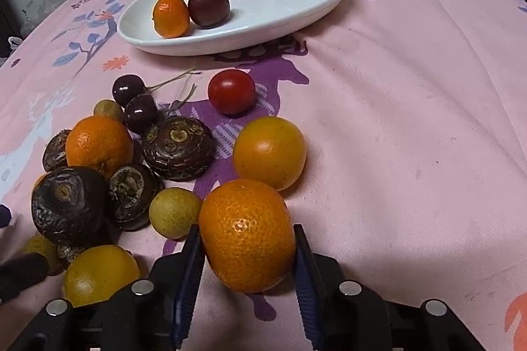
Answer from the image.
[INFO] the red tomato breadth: 31 mm
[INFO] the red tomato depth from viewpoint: 181 mm
